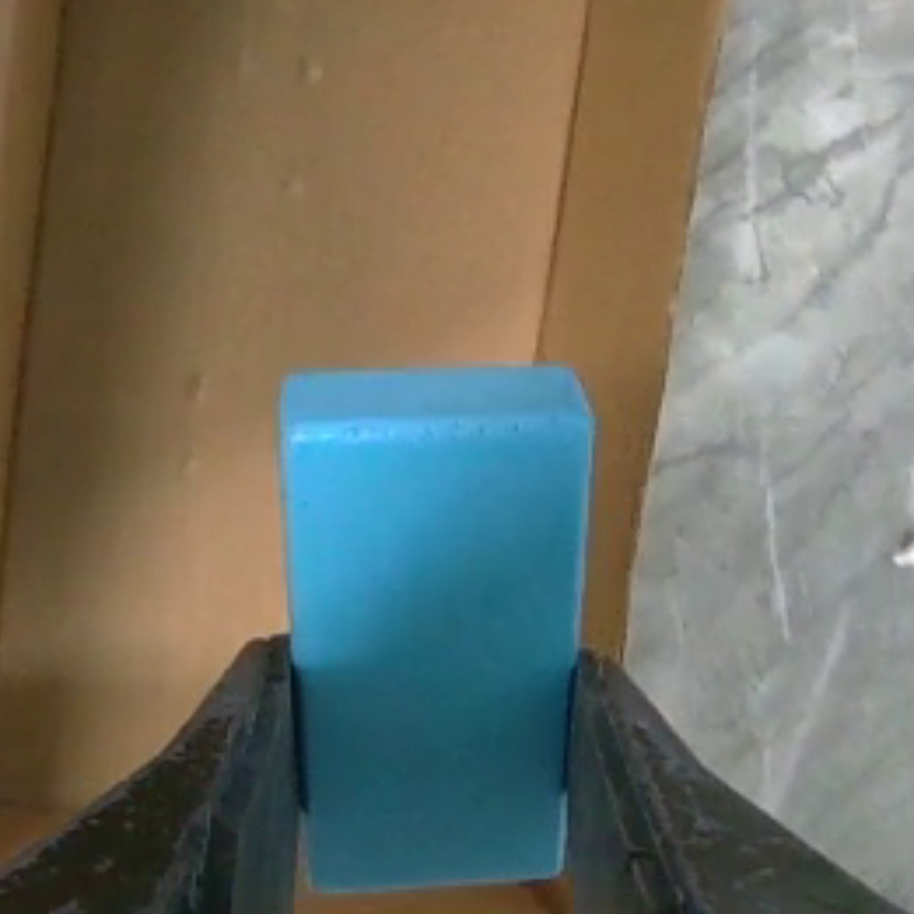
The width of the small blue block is 3 centimeters.
